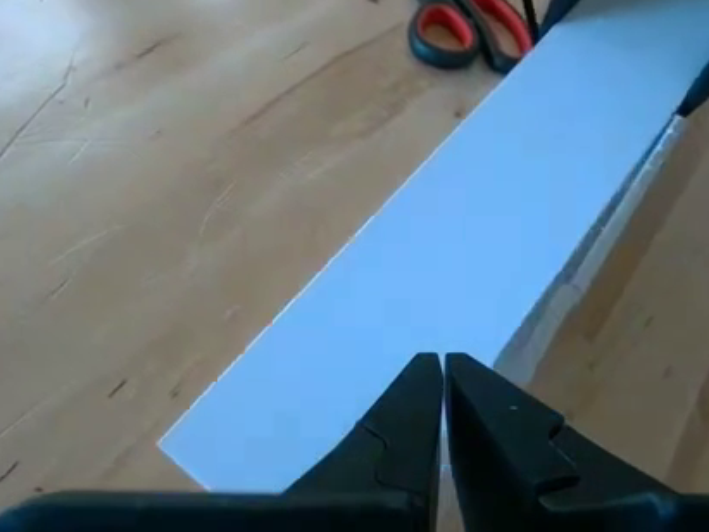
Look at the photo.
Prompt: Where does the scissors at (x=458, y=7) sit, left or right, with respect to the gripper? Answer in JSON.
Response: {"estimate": "right"}

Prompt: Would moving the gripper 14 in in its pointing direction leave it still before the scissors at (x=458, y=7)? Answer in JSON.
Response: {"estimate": false}

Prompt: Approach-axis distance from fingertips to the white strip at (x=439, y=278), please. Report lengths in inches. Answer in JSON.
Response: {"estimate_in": 1.2}

